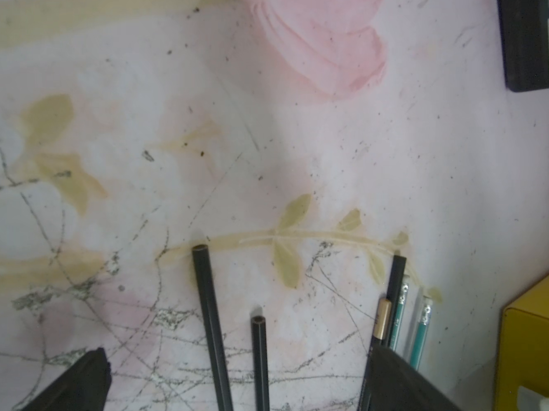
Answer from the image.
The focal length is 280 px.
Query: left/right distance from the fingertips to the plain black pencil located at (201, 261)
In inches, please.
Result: 0.6 in left
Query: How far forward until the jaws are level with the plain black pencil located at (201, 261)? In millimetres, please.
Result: 36 mm
